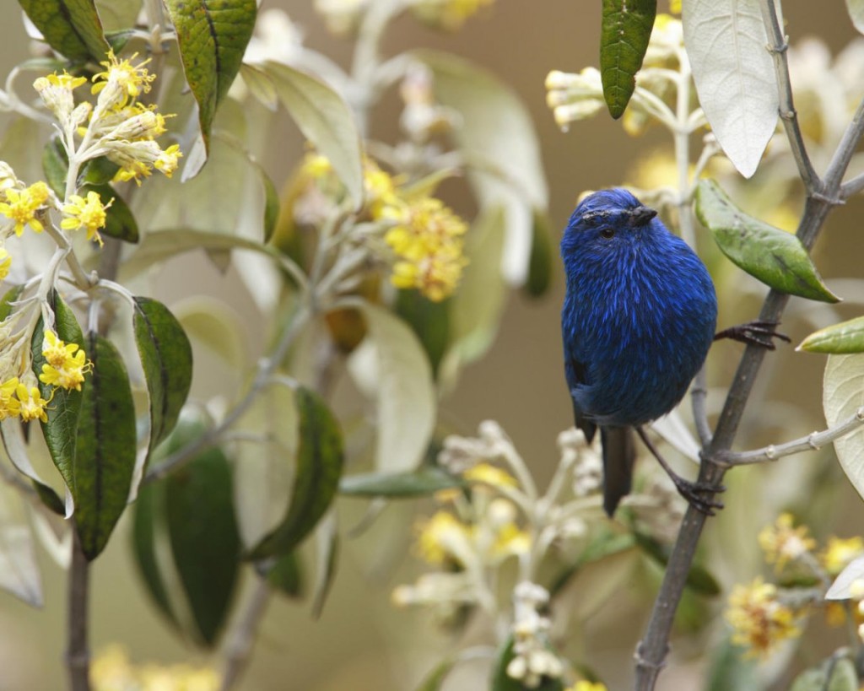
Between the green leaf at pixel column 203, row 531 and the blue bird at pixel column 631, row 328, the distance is 18 cm.
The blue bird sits 45 cm from the camera.
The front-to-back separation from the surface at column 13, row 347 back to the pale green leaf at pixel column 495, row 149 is 22 cm.
